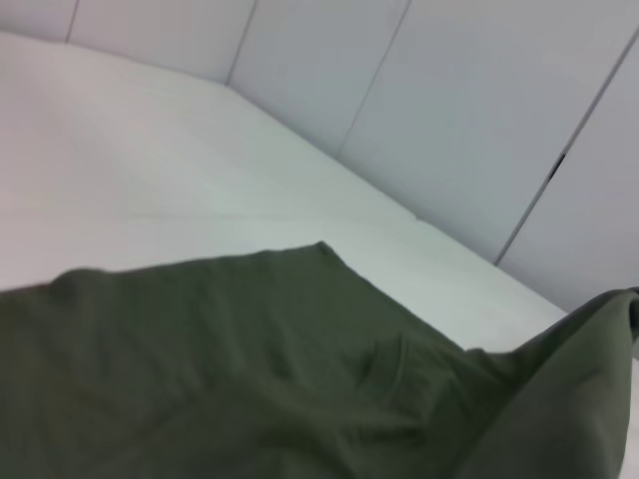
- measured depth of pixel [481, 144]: 107 centimeters
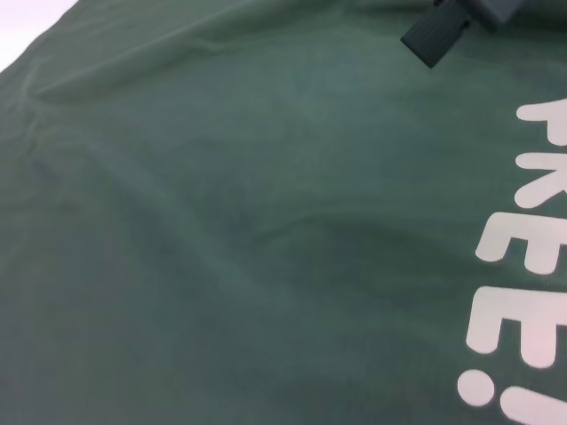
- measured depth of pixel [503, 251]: 25 centimeters
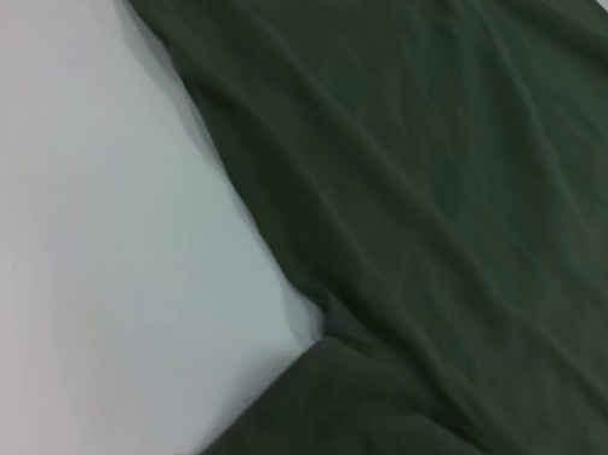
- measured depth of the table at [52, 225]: 24 centimeters
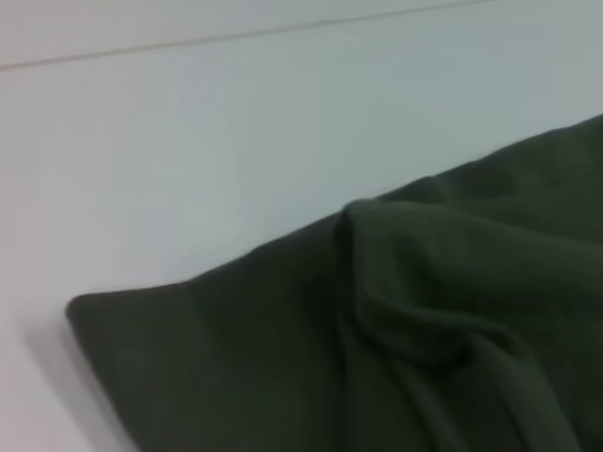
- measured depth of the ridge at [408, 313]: 26 centimeters
